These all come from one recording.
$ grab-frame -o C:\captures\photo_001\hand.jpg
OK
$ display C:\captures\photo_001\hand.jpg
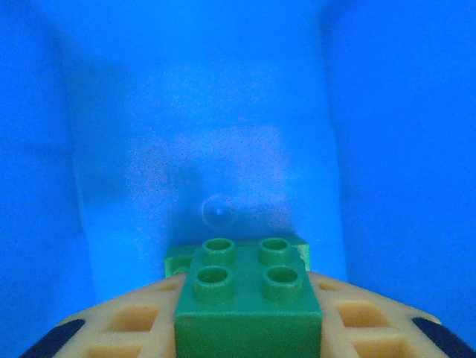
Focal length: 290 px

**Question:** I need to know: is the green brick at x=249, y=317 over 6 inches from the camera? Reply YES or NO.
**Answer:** NO

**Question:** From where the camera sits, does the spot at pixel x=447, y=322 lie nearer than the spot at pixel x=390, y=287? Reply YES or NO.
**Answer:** YES

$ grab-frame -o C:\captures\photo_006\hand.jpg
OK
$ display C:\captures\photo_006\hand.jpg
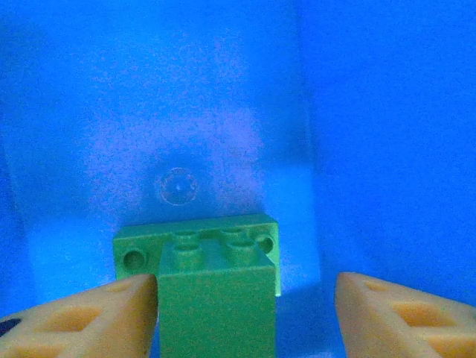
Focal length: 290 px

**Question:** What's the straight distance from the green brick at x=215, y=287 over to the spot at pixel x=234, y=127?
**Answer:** 2.9 inches

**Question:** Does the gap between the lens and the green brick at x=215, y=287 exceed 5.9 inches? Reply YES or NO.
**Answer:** NO

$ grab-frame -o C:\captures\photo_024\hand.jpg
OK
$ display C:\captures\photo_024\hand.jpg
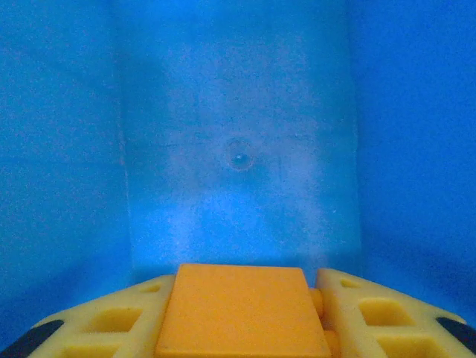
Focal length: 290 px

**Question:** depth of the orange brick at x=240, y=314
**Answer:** 2.5 inches

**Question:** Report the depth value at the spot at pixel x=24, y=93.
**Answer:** 3.6 inches

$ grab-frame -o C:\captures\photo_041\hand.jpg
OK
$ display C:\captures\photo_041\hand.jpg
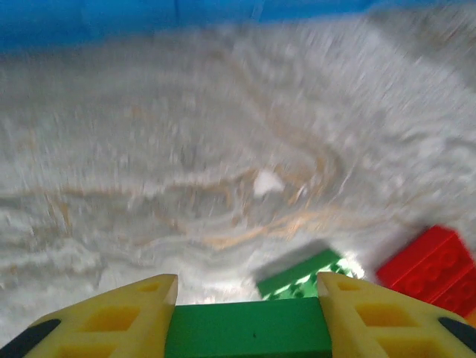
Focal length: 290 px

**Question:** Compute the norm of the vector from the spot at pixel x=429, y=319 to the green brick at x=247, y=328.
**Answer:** 1.7 inches

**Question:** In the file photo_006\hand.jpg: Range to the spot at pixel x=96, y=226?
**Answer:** 4.7 inches

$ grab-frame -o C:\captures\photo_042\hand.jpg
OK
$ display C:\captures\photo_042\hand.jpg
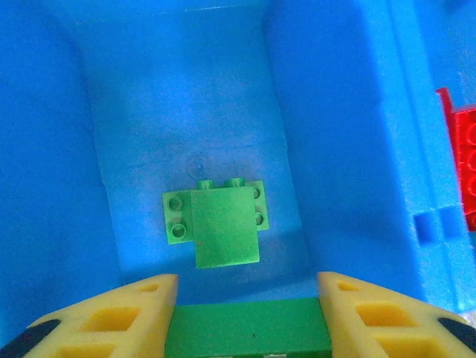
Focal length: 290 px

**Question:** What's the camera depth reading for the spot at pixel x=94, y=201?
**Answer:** 6.6 inches

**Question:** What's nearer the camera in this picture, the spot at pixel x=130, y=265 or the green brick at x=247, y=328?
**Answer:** the green brick at x=247, y=328

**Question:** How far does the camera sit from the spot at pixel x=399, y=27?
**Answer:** 4.1 inches

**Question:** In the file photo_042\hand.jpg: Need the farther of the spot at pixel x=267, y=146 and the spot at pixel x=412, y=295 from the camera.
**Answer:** the spot at pixel x=267, y=146

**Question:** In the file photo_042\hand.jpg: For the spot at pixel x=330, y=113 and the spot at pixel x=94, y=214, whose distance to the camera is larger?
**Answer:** the spot at pixel x=94, y=214

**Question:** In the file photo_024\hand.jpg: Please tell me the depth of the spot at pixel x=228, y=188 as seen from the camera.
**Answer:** 6.2 inches

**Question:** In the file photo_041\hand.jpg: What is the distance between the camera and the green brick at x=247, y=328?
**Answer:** 3.0 inches

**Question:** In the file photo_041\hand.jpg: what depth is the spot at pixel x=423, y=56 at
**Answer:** 8.4 inches

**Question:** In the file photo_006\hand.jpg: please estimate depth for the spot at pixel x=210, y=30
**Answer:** 4.9 inches

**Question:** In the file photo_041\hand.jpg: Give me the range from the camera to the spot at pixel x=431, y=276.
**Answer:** 8.4 inches

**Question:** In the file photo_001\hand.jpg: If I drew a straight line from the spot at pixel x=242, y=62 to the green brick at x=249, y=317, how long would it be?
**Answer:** 4.7 inches

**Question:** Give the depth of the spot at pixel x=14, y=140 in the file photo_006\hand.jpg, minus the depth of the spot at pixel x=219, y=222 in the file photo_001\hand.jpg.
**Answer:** -1.2 inches

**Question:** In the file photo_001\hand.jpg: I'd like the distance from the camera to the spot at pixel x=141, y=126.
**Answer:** 5.5 inches

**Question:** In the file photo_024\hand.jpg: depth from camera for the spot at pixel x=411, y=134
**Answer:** 4.2 inches

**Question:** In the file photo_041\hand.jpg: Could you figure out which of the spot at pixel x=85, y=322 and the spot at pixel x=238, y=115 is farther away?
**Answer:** the spot at pixel x=238, y=115

